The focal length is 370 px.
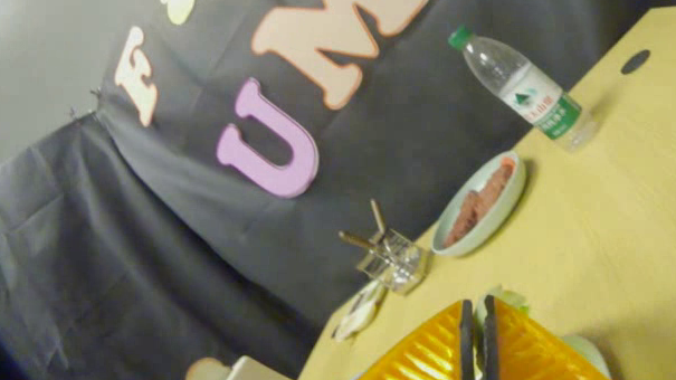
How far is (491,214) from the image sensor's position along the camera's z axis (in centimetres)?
44.2

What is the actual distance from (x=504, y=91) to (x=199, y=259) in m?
1.109

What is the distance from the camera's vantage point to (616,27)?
19.09 inches

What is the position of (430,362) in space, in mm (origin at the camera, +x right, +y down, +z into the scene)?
(23, 61, 100)

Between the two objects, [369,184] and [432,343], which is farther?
[369,184]

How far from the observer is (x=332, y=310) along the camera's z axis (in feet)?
3.771

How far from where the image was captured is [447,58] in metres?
0.709

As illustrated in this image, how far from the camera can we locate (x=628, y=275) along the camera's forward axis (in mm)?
186

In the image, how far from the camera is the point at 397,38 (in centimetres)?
73.6

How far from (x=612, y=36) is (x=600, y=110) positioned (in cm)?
27.9

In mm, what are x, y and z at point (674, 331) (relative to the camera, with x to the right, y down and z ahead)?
(167, 98, 122)

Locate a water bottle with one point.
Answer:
(525,88)

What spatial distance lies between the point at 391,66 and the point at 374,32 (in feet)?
0.321

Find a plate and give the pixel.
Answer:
[481,206]

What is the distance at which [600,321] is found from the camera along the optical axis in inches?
7.25

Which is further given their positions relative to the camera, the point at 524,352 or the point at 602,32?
the point at 602,32

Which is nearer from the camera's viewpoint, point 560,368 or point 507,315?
point 560,368

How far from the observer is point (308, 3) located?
786 millimetres

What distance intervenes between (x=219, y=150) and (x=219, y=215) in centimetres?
23.9
